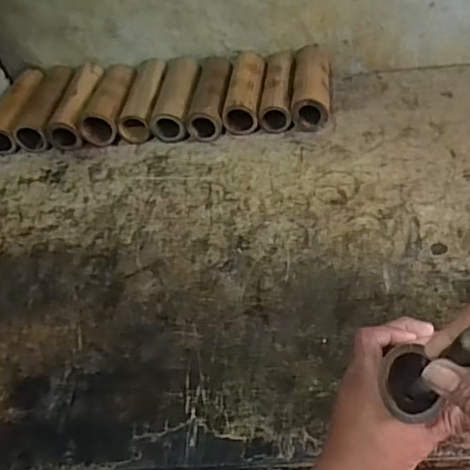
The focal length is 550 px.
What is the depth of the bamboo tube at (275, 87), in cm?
90.6
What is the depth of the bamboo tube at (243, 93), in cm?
90.6
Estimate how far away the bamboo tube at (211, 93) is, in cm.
90.6
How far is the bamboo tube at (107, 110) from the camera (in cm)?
91.8
